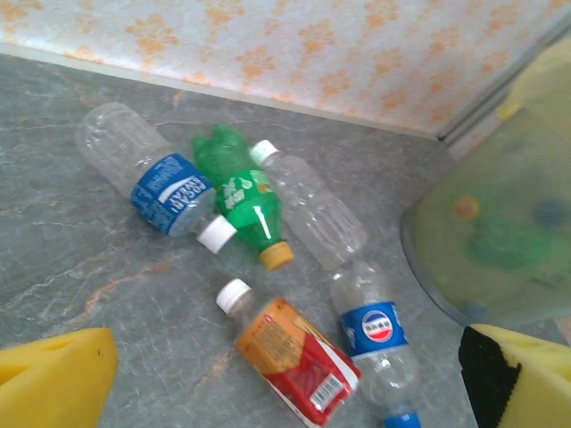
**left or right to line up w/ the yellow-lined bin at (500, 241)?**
Right

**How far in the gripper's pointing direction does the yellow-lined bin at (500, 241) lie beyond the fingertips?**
Approx. 257 mm

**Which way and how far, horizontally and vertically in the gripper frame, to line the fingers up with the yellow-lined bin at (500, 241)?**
229 mm right / 115 mm down

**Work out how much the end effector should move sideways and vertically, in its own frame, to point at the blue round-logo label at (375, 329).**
82 mm right / 161 mm down

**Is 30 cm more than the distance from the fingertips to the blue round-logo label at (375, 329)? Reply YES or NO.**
YES

